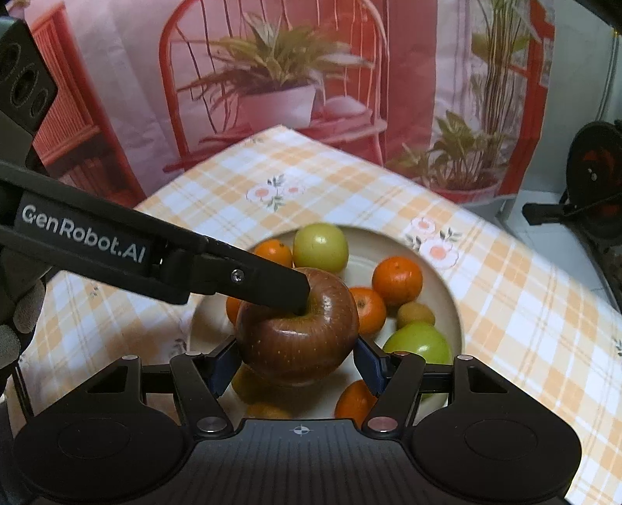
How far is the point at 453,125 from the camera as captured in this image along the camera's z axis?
53.5 centimetres

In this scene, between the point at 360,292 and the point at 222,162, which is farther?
the point at 222,162

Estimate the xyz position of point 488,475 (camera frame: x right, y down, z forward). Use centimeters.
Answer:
(3.4, 3.7, 3.3)

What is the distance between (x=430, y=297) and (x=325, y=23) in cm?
47.0

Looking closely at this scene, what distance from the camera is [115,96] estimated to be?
0.381m

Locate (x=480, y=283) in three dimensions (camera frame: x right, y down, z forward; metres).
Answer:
(0.167, 0.012, 0.226)

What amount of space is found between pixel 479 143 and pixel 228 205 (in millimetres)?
624

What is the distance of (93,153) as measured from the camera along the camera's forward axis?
0.446 m

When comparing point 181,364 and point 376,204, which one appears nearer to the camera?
point 181,364

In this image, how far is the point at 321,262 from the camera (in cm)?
21.6

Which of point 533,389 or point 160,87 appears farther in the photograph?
point 160,87

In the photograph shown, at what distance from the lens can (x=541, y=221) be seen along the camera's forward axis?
87.4 centimetres

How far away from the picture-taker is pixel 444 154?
59.6 centimetres

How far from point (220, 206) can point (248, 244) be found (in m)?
0.085

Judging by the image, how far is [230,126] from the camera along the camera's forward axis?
49.4 cm

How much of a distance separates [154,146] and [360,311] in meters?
0.518

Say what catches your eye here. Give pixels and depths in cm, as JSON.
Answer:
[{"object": "red apple", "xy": [297, 334], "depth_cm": 11.4}]

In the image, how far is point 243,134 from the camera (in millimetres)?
510
